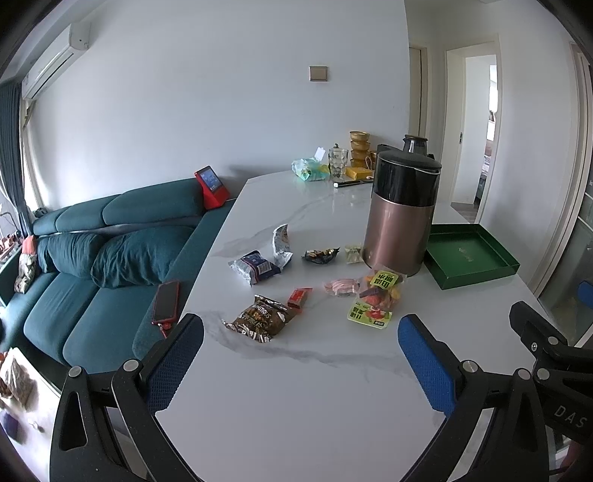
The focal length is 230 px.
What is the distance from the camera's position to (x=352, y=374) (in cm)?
29.0

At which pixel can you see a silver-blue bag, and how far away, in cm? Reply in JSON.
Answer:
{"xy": [253, 267], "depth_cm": 45.3}

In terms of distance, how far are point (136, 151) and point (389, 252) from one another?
1487 millimetres

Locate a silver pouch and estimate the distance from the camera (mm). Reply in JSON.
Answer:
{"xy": [281, 245], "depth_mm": 551}

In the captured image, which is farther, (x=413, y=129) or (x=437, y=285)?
(x=413, y=129)

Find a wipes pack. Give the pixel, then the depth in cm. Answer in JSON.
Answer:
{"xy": [308, 170], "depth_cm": 93.2}

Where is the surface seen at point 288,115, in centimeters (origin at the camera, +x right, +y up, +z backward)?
(-3.8, 63.0, -104.1)

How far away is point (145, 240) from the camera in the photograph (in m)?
1.001

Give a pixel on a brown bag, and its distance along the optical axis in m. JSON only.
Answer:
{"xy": [257, 319], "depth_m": 0.358}

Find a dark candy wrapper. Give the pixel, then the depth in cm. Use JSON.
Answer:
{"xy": [321, 255], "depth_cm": 48.8}

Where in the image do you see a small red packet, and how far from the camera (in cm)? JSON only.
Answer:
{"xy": [299, 298], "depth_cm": 40.6}

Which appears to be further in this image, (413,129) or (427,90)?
(413,129)

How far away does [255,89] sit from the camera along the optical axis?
3.172ft

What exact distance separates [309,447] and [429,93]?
2.826 meters

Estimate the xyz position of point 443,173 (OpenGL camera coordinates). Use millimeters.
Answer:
(1657, 781, -2161)

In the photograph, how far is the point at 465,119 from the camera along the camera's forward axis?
1814 mm

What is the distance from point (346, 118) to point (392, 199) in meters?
0.843

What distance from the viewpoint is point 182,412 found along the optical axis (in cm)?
23.3

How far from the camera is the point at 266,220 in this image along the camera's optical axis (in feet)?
2.273

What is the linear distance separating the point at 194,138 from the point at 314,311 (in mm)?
1155

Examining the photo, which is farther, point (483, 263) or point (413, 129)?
point (413, 129)

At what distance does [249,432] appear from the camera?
0.218 m

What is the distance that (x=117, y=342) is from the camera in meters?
0.669
